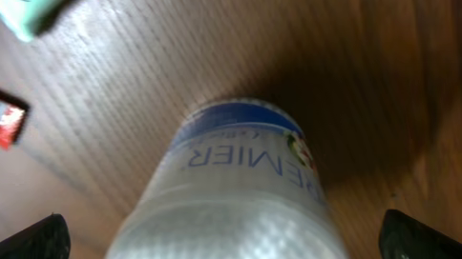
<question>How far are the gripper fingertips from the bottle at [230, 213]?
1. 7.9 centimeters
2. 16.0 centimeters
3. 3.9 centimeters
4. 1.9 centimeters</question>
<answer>4</answer>
